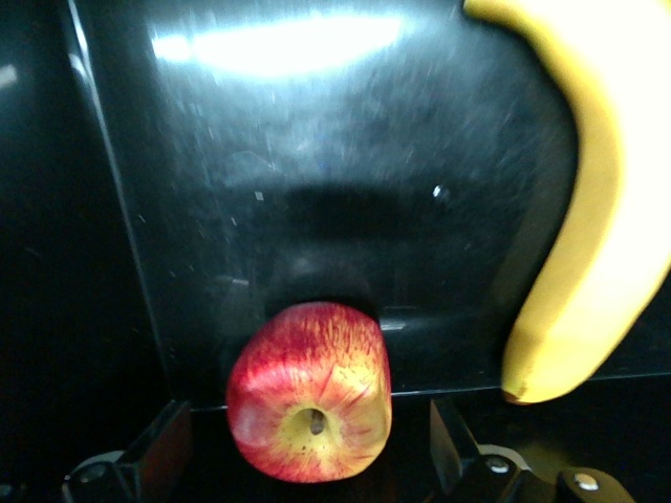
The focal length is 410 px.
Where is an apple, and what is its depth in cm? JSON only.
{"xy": [308, 388], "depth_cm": 15.1}
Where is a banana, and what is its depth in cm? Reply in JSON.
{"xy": [604, 49], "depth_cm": 14.2}
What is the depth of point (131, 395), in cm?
19.1
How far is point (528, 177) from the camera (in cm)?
18.5
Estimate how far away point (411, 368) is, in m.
0.218
